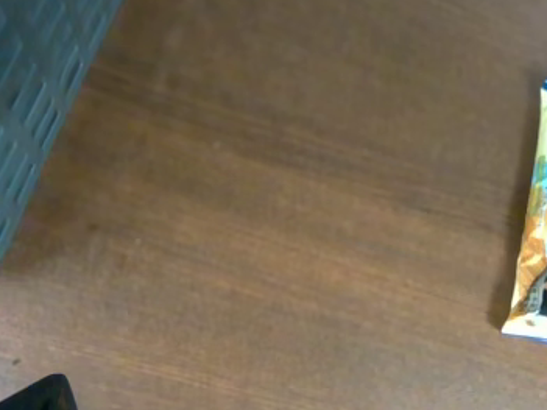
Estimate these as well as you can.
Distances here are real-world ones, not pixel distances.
- dist the spot at pixel <271, 301> to the spot at pixel <41, 167>: 17.9 centimetres.
- the spot at pixel <324, 134> → the spot at pixel <541, 47> length: 22.6 centimetres.
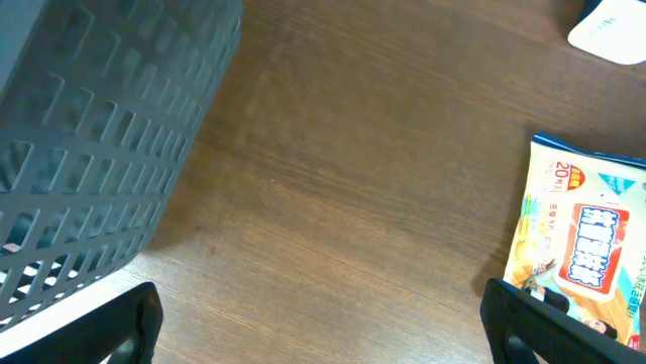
- dist the spot at pixel <518, 42> to the spot at pixel <601, 44>: 8.8 centimetres.
- the spot at pixel <157, 75> → the spot at pixel <37, 238> length: 13.2 centimetres.
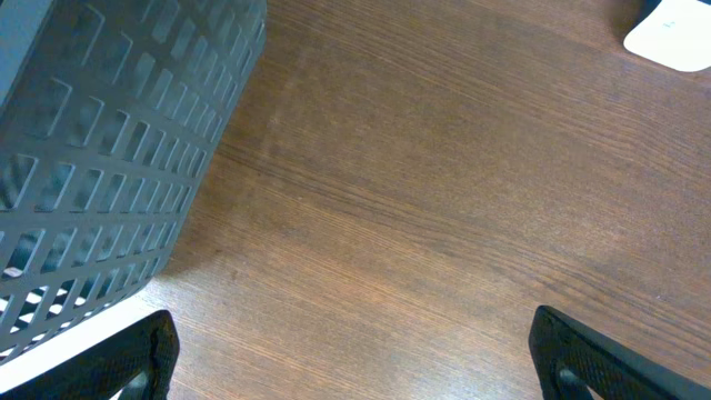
- dist the spot at pixel <161, 87> to the spot at pixel <51, 108>: 8.3 centimetres.
- the spot at pixel <450, 103> → the spot at pixel <346, 53> length: 12.9 centimetres.
